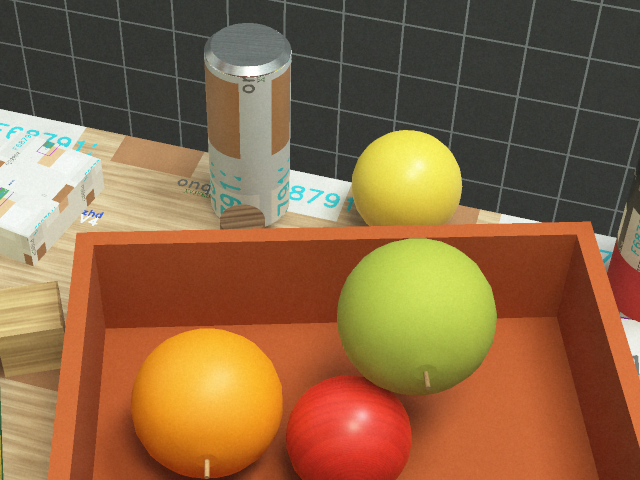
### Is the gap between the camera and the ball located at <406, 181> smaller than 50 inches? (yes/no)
yes

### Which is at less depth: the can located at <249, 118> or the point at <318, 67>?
the can located at <249, 118>

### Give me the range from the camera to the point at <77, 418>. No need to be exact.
about 24 inches

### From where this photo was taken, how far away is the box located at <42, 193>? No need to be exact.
about 32 inches

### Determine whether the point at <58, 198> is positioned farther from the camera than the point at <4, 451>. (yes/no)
yes

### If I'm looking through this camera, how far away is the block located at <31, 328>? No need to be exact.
about 28 inches

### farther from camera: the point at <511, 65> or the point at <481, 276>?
the point at <511, 65>

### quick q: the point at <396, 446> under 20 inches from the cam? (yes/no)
no

